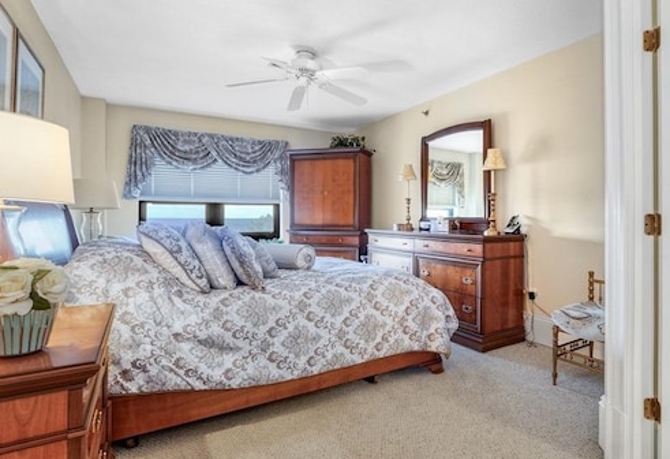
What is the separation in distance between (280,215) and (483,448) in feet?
14.5

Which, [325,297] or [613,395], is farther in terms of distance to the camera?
[325,297]

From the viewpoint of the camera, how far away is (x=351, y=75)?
9.92 feet

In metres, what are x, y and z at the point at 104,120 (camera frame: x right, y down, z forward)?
(-2.58, -1.24, 4.66)

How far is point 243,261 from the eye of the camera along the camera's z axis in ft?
7.39

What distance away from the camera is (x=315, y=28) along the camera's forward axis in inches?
111

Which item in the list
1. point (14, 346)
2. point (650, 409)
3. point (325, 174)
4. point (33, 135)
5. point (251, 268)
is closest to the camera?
point (14, 346)

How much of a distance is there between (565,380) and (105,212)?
487 cm

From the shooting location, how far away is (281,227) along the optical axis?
18.8 feet

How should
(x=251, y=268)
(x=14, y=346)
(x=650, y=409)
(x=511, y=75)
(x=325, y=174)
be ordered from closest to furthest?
(x=14, y=346) → (x=650, y=409) → (x=251, y=268) → (x=511, y=75) → (x=325, y=174)

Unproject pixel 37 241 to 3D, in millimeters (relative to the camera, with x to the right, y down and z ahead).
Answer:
(-1310, 49, 1866)

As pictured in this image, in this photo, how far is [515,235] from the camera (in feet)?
10.8

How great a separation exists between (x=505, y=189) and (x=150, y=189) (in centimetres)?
416

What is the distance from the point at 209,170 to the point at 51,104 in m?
2.21

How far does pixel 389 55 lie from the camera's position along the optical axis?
3227 millimetres

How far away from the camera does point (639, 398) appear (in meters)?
1.52

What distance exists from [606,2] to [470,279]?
7.11 ft

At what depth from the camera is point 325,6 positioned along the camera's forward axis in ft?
8.25

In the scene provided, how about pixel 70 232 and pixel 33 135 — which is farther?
pixel 70 232

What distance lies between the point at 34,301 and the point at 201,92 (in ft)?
12.5

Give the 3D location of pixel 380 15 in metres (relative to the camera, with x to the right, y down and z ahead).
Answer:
(0.32, -1.45, 2.60)

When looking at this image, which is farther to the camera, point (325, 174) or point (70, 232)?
point (325, 174)

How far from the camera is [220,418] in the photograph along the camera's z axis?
2.18 meters
